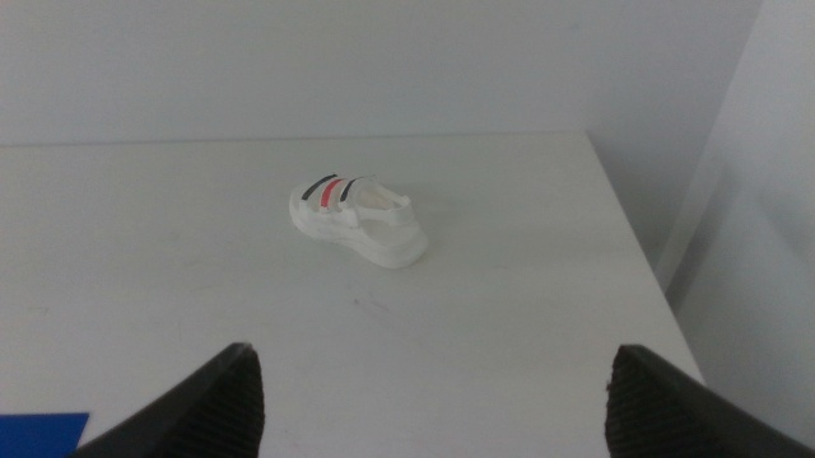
Q1. Quick one: fingertip distance to the shoe? Reply in plain English.
A1. 33.8 centimetres, roughly.

